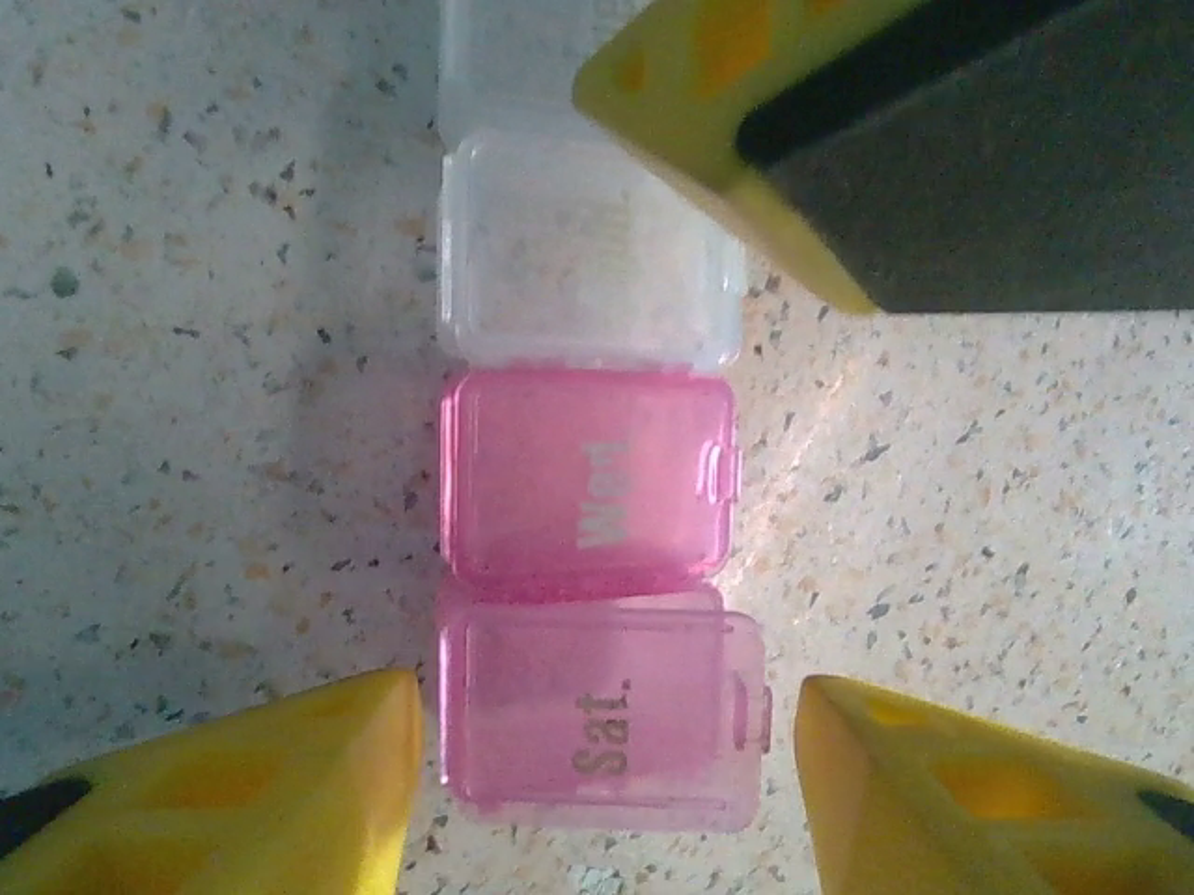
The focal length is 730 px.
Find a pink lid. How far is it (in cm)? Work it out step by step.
Position in the image: (590, 480)
Endpoints: (443, 484), (737, 484)
Apparent size = 737 - 443 = 294 px
Actual size ~ 4.1 cm
Depth = focal length * actual size / apparent size = 730 * 4.1 / 294 = 10.2 cm
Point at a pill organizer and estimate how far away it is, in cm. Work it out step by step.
Position in the image: (607, 716)
Endpoints: (441, 711), (769, 719)
Apparent size = sqrt((769 - 441)**2 + (719 - 711)**2) = 328 px
Actual size ~ 4.4 cm
Depth = focal length * actual size / apparent size = 730 * 4.4 / 328 = 9.8 cm
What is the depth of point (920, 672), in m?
0.148
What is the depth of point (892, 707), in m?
0.079
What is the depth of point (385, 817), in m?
0.081
